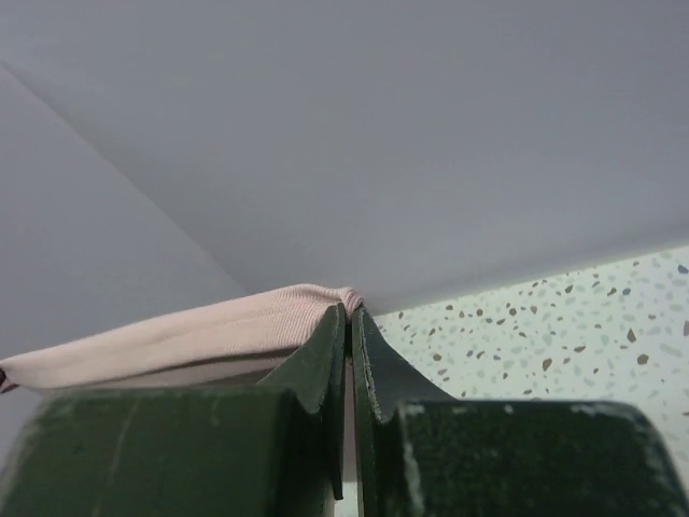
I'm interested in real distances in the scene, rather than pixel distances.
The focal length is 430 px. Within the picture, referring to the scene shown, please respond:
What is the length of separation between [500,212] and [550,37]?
31.1 centimetres

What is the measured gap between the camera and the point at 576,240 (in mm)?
804

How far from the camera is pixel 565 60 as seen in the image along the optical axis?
0.592 m

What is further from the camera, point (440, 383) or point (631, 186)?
point (440, 383)

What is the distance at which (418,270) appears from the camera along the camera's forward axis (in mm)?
968

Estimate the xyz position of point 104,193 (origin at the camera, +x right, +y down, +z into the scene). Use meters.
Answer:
(-0.552, -0.160, 0.934)

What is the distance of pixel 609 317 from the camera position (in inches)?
28.03

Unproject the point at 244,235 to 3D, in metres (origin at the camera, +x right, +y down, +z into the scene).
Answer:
(-0.262, -0.072, 1.025)

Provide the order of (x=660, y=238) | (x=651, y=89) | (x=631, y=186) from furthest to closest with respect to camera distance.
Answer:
(x=660, y=238) > (x=631, y=186) > (x=651, y=89)

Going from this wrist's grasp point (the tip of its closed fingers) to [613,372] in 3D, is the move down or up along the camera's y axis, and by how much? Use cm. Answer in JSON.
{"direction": "down", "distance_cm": 14.8}

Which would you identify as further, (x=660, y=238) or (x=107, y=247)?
(x=107, y=247)

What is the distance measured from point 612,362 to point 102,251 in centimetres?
99.6

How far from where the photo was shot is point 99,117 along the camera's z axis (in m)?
0.871

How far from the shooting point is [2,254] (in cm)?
75.9

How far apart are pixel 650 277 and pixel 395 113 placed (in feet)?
1.699

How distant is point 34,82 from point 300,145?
1.849 feet

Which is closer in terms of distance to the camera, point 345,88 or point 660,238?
point 345,88

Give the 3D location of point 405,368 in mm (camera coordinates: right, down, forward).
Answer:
(11, 22, 89)

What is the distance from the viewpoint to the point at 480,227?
0.837m

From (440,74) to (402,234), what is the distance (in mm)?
340

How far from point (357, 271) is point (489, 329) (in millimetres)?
335

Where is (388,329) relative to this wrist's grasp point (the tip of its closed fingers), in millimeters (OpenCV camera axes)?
(85, 134, 864)

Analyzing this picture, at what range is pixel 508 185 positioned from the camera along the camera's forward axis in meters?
0.755

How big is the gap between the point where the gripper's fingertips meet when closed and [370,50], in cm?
60.6

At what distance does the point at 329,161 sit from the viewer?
0.811 m

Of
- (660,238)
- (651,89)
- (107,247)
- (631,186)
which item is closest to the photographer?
(651,89)

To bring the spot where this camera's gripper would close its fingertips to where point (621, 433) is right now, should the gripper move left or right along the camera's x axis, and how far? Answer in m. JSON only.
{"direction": "right", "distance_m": 0.022}
